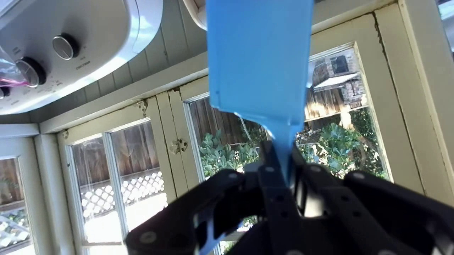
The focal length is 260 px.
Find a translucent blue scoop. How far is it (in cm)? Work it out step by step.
Pixel: (259, 60)
Opposite edges: (209, 93), (305, 93)
Apparent span = 305 − 209 = 96 px
True span ≈ 5.4 cm
Distance = focal length × true span ÷ apparent span = 260 × 5.4 ÷ 96 = 14.6 cm
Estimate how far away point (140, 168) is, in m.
0.948
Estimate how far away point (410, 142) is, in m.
0.541
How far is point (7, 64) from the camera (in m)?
0.579
